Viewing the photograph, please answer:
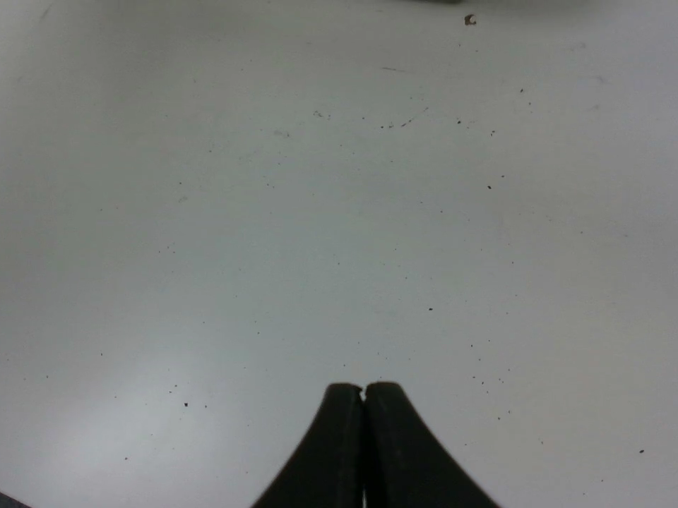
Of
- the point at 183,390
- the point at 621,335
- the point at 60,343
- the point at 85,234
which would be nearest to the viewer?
the point at 621,335

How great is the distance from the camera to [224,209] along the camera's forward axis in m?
0.440

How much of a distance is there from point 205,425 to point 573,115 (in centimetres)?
30.2

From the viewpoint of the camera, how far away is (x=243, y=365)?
1.273 ft

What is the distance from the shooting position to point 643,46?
0.428 metres

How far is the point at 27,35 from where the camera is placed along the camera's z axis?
55.3 cm

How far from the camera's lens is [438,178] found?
41.6 centimetres

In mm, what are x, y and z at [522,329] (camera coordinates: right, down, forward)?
(105, 43, 365)

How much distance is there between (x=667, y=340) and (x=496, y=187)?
132 mm

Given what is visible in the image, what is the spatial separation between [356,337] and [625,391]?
0.491ft

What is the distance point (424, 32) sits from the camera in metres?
0.470

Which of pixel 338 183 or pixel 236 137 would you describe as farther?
pixel 236 137

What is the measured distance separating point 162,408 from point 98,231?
14.2 centimetres

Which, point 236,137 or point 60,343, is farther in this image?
point 236,137

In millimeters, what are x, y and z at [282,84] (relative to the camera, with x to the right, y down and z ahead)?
(-42, -125, 476)

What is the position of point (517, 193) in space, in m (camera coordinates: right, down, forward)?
(0.111, -0.038, 0.401)

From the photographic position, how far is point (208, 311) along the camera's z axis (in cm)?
40.9

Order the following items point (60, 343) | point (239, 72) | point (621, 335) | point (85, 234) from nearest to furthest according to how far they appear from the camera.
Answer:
1. point (621, 335)
2. point (60, 343)
3. point (85, 234)
4. point (239, 72)

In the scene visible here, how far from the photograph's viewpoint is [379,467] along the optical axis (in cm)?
9.0

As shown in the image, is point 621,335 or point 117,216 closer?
point 621,335

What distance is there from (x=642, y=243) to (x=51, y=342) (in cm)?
37.3

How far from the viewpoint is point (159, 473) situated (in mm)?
371

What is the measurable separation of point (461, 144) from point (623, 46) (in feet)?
0.419
